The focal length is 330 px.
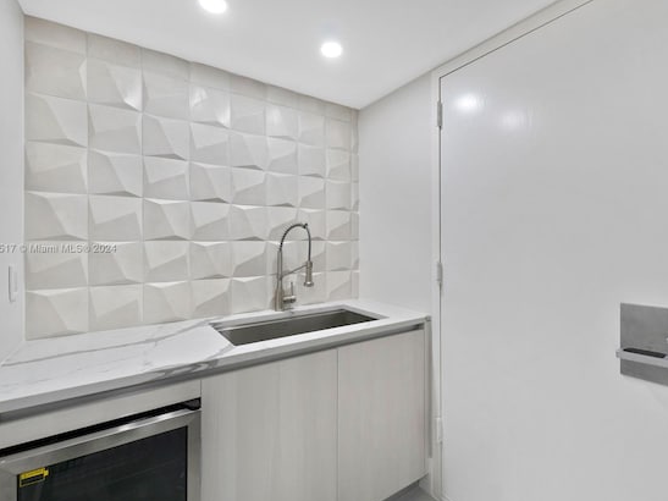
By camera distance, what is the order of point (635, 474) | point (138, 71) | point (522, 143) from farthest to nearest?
point (138, 71) → point (522, 143) → point (635, 474)

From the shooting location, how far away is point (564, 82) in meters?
1.16

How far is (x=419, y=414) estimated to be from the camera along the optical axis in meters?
1.69

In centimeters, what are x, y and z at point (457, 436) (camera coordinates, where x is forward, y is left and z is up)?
(158, -61, -91)

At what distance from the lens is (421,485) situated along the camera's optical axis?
1.76 metres

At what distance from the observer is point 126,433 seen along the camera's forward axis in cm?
102

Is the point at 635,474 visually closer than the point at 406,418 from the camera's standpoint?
Yes

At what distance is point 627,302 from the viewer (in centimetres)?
102

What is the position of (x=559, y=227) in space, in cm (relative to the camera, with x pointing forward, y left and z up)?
(119, -85, 8)

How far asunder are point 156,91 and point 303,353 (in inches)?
55.9

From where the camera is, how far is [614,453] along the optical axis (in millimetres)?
1051

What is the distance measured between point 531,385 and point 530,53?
4.36 feet

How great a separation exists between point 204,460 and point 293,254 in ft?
3.72

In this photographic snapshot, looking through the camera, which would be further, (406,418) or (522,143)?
(406,418)

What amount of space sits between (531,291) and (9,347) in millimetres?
1943

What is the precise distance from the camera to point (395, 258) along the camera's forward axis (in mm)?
1980

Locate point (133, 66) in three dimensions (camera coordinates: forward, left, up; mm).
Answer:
(1572, 925, 854)

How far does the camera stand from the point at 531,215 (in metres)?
1.28

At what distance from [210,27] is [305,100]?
28.7 inches

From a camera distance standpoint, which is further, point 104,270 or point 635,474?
point 104,270

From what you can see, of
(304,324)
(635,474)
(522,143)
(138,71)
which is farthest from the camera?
(304,324)

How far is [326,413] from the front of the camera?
140cm

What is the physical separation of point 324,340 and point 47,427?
877mm
